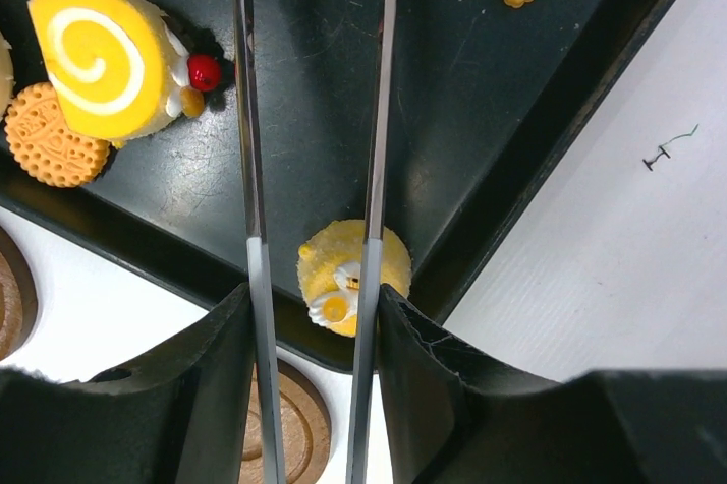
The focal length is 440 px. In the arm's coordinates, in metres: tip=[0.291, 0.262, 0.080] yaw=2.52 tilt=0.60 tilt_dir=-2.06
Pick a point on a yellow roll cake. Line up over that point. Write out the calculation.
Yellow roll cake: at (329, 254)
Going straight down, the gripper lands at: (326, 244)
Error right in the picture ≈ 0.002 m
Error up in the picture ≈ -0.004 m
Picture right, in the arm's axes = (cos(yaw), sin(yaw)) = (cos(2.52), sin(2.52)) = (-0.813, 0.582)
Picture up, in the arm's axes = (-sin(yaw), cos(yaw)) = (-0.582, -0.813)
Move = error right · picture right + error up · picture up = 0.002 · (-0.813, 0.582) + (-0.004) · (-0.582, -0.813) = (0.001, 0.004) m
New position = tip + move = (0.291, 0.262) + (0.001, 0.004) = (0.292, 0.266) m
Distance to move = √(0.001² + 0.004²) = 0.004 m
Lined up to begin with (within 0.02 m)? 0.004 < 0.02, so yes
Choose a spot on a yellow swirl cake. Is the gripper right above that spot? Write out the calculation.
Yellow swirl cake: at (128, 77)
Going straight down, the gripper lands at: (326, 244)
Error right in the picture ≈ -0.076 m
Error up in the picture ≈ 0.070 m
Picture right, in the arm's axes = (cos(yaw), sin(yaw)) = (cos(2.52), sin(2.52)) = (-0.813, 0.582)
Picture up, in the arm's axes = (-sin(yaw), cos(yaw)) = (-0.582, -0.813)
Move = error right · picture right + error up · picture up = -0.076 · (-0.813, 0.582) + 0.070 · (-0.582, -0.813) = (0.021, -0.101) m
New position = tip + move = (0.291, 0.262) + (0.021, -0.101) = (0.312, 0.161) m
Distance to move = √(0.021² + (-0.101)²) = 0.103 m
Lined up (within 0.02 m)? 0.103 ≥ 0.02, so no
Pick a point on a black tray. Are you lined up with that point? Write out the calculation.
Black tray: at (506, 72)
Going straight down, the gripper lands at: (326, 244)
Error right in the picture ≈ 0.076 m
Error up in the picture ≈ 0.074 m
Picture right, in the arm's axes = (cos(yaw), sin(yaw)) = (cos(2.52), sin(2.52)) = (-0.813, 0.582)
Picture up, in the arm's axes = (-sin(yaw), cos(yaw)) = (-0.582, -0.813)
Move = error right · picture right + error up · picture up = 0.076 · (-0.813, 0.582) + 0.074 · (-0.582, -0.813) = (-0.105, -0.016) m
New position = tip + move = (0.291, 0.262) + (-0.105, -0.016) = (0.186, 0.246) m
Distance to move = √((-0.105)² + (-0.016)²) = 0.106 m
Lined up (within 0.02 m)? 0.106 ≥ 0.02, so no
